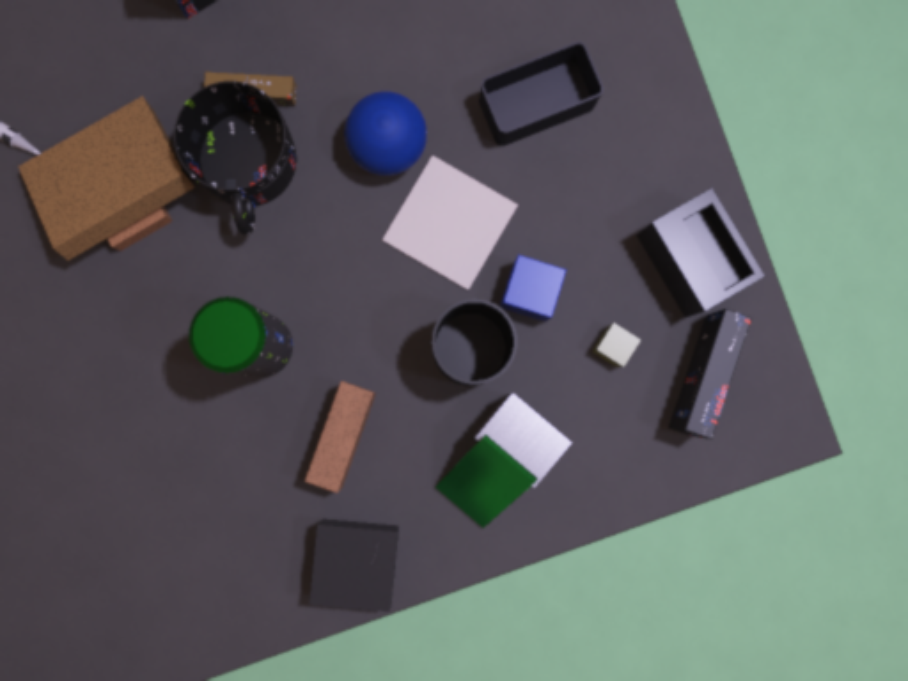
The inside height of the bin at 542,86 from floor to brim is 40 mm.
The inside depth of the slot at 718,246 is 24 mm.
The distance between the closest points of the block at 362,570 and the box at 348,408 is 26 mm.
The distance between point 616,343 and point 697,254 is 95 mm.
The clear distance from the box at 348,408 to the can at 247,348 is 50 mm.
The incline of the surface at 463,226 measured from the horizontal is 0 degrees.
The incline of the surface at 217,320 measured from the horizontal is 0 degrees.
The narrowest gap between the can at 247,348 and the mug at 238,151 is 60 mm.
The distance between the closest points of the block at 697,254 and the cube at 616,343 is 48 mm.
